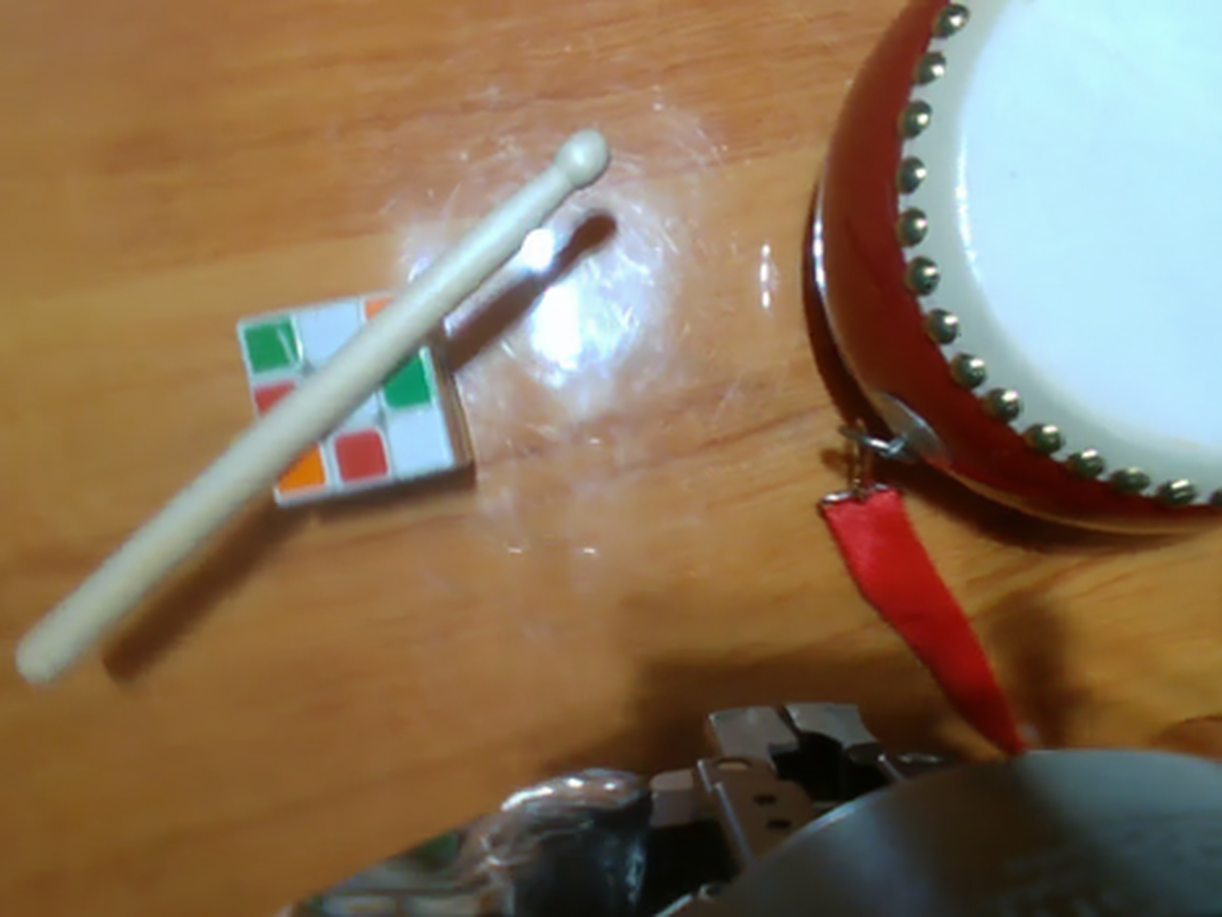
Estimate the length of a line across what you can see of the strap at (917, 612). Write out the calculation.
Actual size: about 9.1 cm
Edge pixels: (854, 497), (983, 732)
Size in pixels = sqrt((983 - 854)^2 + (732 - 497)^2) = 268 px
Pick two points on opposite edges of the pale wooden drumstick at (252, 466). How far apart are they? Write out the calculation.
Actual size: about 22.4 cm
Edge pixels: (25, 673), (605, 145)
Size in pixels = sqrt((605 - 25)^2 + (673 - 145)^2) = 784 px
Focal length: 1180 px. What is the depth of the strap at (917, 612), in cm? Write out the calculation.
Distance from the camera = focal length * actual size / size in pixels = 1180 * 9.1 / 268 = 40.1 cm
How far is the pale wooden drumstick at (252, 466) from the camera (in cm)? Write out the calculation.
Distance from the camera = focal length * actual size / size in pixels = 1180 * 22.4 / 784 = 33.7 cm
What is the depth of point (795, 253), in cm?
40.5
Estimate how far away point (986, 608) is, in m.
0.405
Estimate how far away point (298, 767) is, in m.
0.410
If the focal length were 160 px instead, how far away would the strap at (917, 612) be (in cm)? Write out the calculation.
Distance from the camera = focal length * actual size / size in pixels = 160 * 9.1 / 268 = 5.4 cm
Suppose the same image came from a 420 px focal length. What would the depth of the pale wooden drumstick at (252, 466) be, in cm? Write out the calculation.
Distance from the camera = focal length * actual size / size in pixels = 420 * 22.4 / 784 = 12.0 cm
